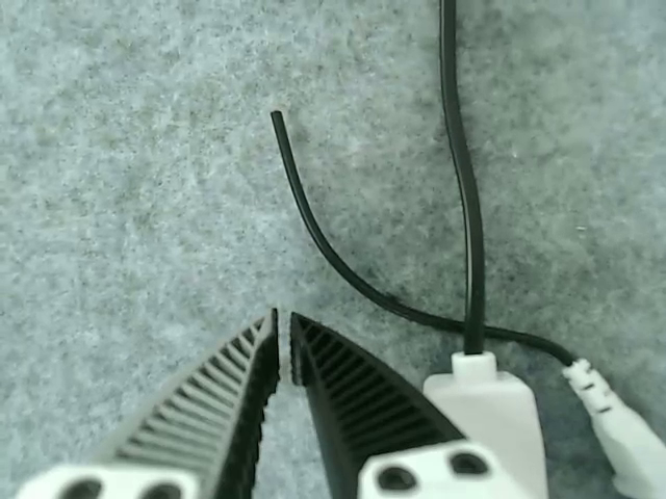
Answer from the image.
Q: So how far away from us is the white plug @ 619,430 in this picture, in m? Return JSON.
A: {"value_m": 0.118}
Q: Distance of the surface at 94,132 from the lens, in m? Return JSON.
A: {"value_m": 0.150}
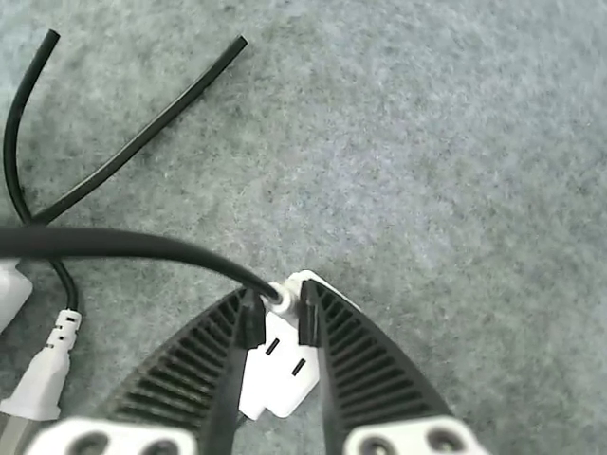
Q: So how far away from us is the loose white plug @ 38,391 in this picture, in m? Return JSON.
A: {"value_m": 0.156}
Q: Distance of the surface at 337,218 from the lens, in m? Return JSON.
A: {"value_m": 0.189}
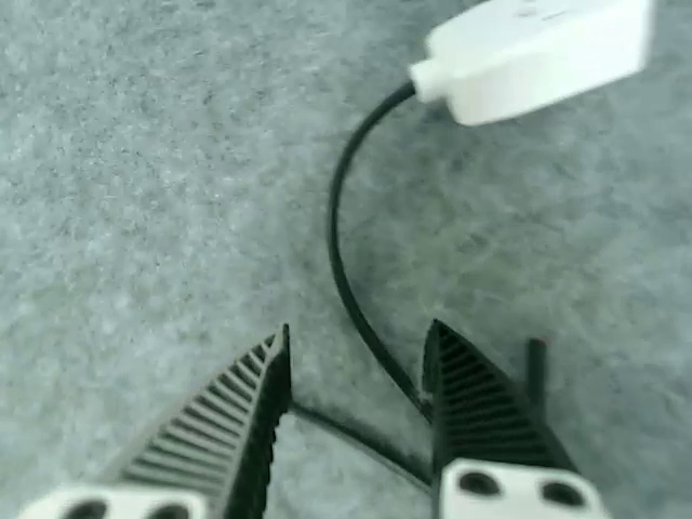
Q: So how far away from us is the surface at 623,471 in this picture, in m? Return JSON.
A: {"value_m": 0.127}
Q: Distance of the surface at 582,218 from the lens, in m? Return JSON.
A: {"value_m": 0.134}
